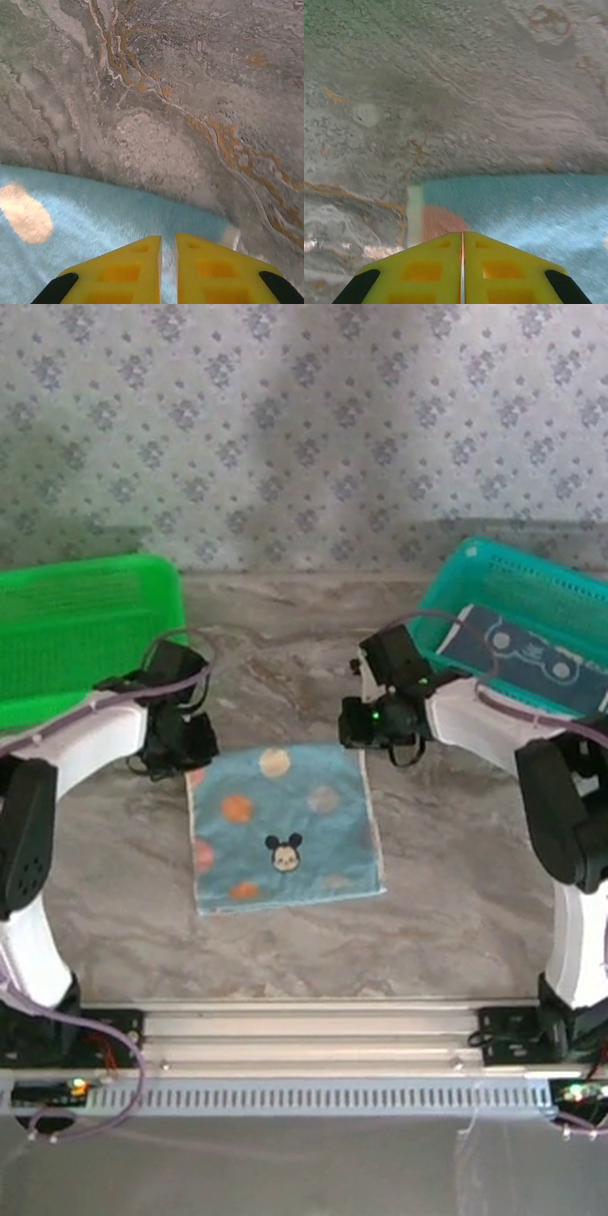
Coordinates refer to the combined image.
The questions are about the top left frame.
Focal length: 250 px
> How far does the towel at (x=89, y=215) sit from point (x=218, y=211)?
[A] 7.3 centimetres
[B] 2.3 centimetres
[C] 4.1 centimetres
A
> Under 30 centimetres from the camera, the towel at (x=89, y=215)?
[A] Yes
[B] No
A
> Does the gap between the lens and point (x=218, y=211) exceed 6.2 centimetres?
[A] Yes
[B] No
A
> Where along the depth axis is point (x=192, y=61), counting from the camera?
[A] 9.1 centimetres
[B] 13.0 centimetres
B
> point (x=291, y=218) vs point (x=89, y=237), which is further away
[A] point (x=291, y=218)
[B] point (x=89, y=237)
B
